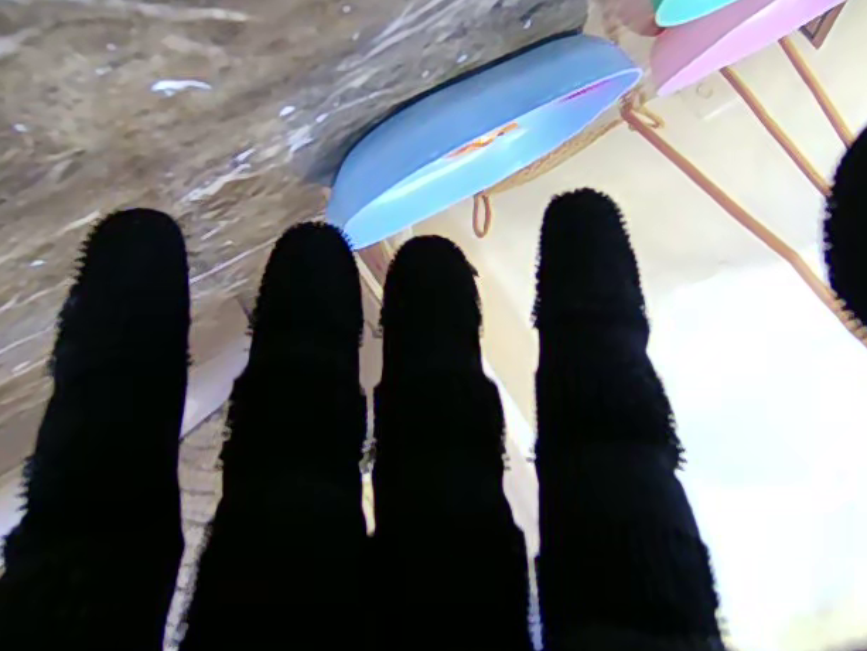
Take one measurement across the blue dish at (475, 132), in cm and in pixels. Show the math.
Real size ≈ 12.0 cm
Edge pixels: (325, 207), (628, 56)
Size in the image = √((628 − 325)² + (207 − 56)²) = 339 px
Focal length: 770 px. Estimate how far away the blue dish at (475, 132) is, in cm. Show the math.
Depth = focal length × real size / size in the image = 770 × 12.0 / 339 = 27.3 cm
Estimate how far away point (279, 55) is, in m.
0.176
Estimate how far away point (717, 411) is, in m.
0.619
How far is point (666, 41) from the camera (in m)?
0.342
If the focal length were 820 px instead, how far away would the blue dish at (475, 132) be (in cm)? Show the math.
Depth = focal length × real size / size in the image = 820 × 12.0 / 339 = 29.0 cm
